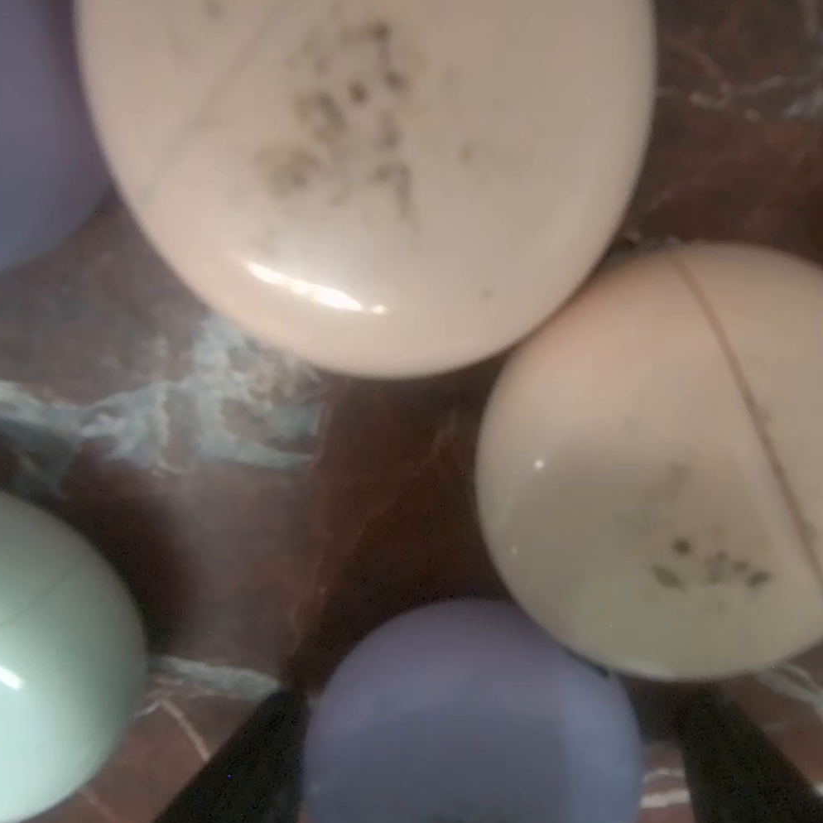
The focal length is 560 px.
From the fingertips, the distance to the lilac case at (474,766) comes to 2.2 cm.
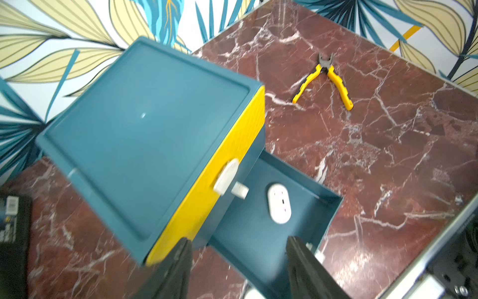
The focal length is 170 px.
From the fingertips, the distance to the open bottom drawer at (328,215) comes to 25.4 cm.
